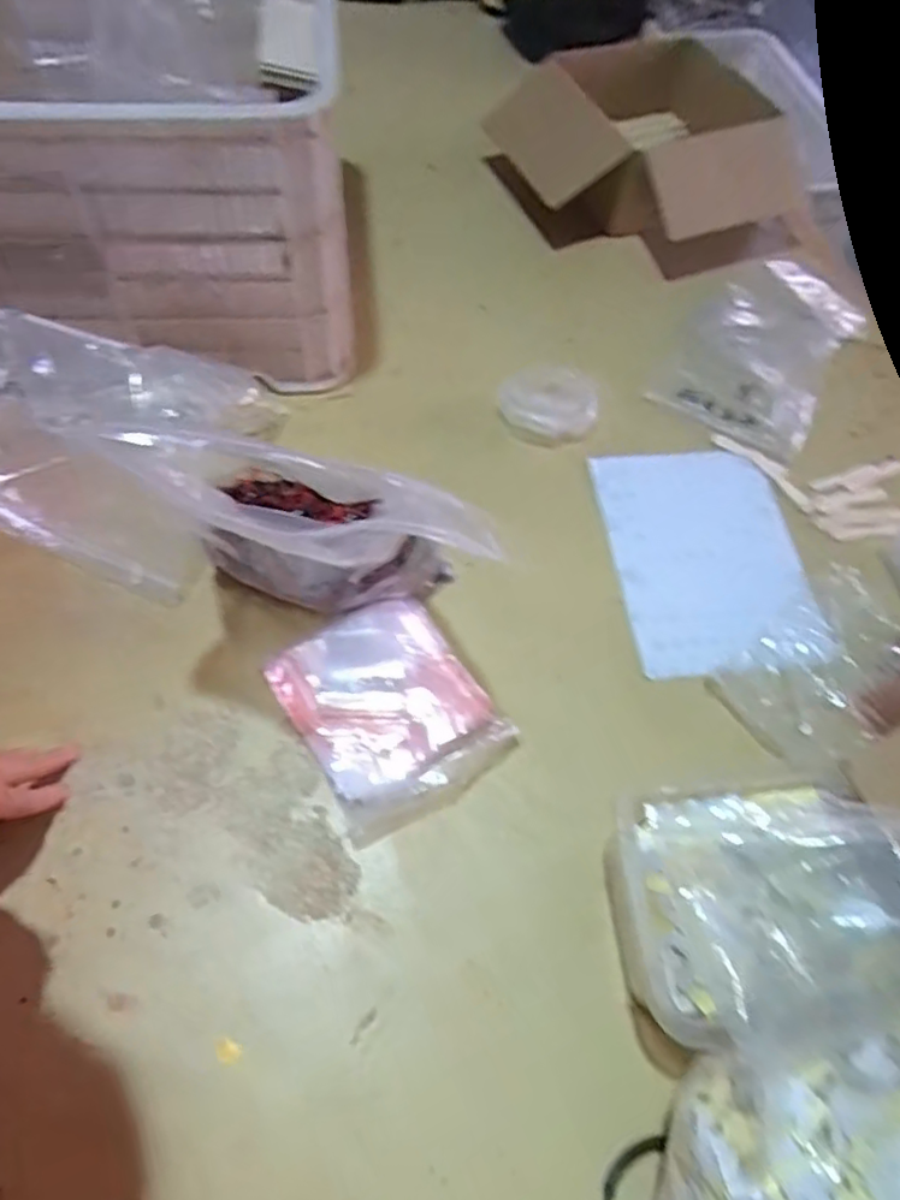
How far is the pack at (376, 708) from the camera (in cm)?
65.8
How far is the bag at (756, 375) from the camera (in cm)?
92.8
